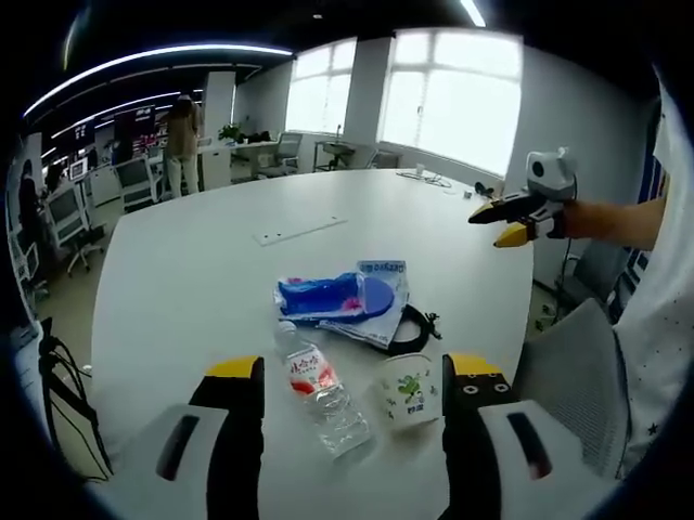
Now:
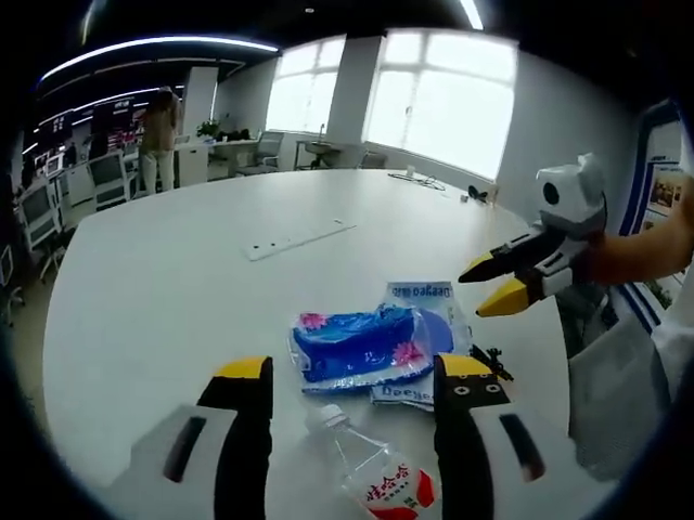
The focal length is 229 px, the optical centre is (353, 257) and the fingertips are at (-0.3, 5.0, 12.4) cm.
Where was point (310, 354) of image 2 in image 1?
[287, 298]
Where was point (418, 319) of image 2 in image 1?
[360, 280]
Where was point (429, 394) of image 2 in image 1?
[360, 330]
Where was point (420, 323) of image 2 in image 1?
[361, 283]
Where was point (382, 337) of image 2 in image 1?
[336, 291]
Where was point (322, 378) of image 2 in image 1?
[293, 313]
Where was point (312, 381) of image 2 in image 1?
[286, 315]
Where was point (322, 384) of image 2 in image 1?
[292, 316]
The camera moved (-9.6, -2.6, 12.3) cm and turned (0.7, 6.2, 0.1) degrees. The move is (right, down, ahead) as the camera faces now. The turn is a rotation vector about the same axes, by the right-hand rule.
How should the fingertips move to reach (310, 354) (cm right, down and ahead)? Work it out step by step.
In image 1: (287, 298)
Lens distortion: too large to triangulate
Depth by eye ≈ 20.8 cm
Right of the camera ≈ -4.2 cm
Down from the camera ≈ 9.5 cm
Offset = (right, down, depth) - fingertips = (-4.2, 9.5, 20.8) - (-0.3, 5.0, 12.4) = (-3.9, 4.5, 8.4) cm
Between the fingers? no
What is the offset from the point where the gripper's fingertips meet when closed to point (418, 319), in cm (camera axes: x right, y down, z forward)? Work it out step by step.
In image 1: (360, 280)
Lens distortion: small
Corrected for the turn = (360, 280) rotated by (-0.7, -6.2, -0.1) degrees = (335, 283)
Disparity in x = 335 - 418 = -83 px
Pixels from centre = 335 - 353 = -18 px
Depth = (focal length × move right - pixels from centre × move ahead) / disparity = (229 × (-9.6) - (-18) × 12.3) / (-83) = (-2198.4 - (-221.4)) / (-83) = -1977 / (-83) = 23.8 cm
Right of the camera ≈ 7.2 cm
Down from the camera ≈ 6.8 cm
Offset = (right, down, depth) - fingertips = (7.2, 6.8, 23.8) - (-0.3, 5.0, 12.4) = (7.5, 1.8, 11.4) cm
Between the fingers? no
